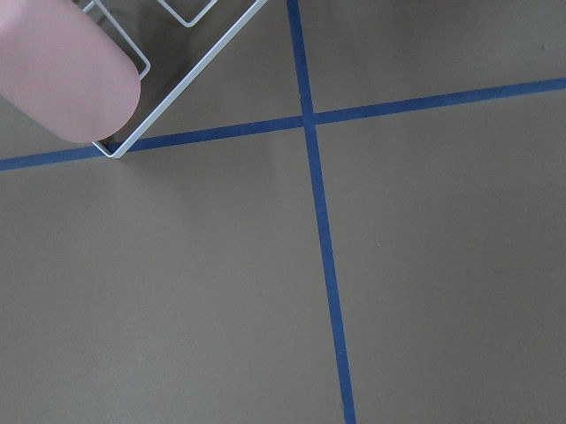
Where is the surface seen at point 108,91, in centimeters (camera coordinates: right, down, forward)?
(-11.4, -8.0, 26.8)

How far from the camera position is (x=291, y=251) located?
35.9cm

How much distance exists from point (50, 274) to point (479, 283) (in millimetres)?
377

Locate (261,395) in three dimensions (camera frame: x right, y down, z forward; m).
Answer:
(-0.020, 0.161, 0.365)

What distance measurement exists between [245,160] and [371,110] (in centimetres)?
11.6

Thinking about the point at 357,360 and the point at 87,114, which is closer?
the point at 87,114

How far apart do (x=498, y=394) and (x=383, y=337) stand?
11.3 cm

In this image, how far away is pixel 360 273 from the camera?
1.175 ft

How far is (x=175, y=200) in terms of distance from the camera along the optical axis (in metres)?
0.360

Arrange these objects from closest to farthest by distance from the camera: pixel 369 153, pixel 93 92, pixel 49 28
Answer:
pixel 49 28 < pixel 93 92 < pixel 369 153

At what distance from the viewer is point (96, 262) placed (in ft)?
1.193

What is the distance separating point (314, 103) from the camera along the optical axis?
1.159ft

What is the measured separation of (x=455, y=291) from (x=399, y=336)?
0.206ft

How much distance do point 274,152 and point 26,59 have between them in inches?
7.55

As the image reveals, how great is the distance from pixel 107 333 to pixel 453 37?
39.5 centimetres

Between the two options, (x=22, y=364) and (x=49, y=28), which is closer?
(x=49, y=28)

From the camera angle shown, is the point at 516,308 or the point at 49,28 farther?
the point at 516,308

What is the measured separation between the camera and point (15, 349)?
36.9cm

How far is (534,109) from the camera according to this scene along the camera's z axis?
0.348 metres

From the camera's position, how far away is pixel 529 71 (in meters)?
0.347

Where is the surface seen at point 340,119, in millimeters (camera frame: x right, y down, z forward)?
(49, -81, 353)

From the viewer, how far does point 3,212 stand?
1.194 feet

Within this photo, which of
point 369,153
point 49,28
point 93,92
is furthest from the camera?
point 369,153
